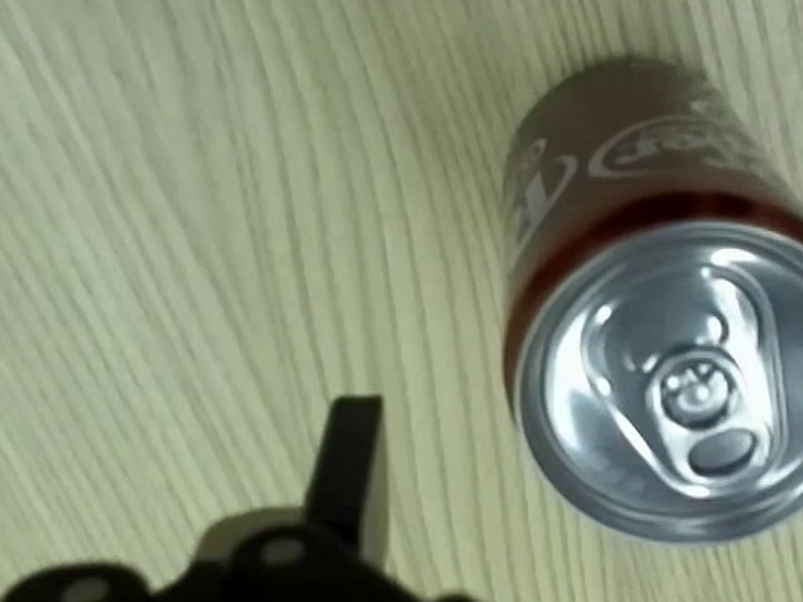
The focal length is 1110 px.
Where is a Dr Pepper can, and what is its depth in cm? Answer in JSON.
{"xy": [687, 347], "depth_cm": 16.0}
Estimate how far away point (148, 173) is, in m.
0.26
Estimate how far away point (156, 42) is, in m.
0.25
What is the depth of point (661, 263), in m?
0.16
